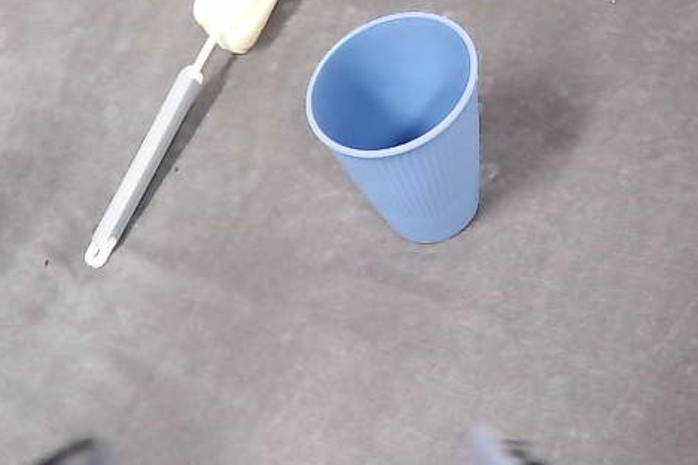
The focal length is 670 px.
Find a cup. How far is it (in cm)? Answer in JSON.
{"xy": [393, 93], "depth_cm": 37.0}
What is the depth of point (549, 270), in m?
0.371
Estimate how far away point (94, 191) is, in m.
0.527
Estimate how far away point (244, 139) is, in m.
0.491
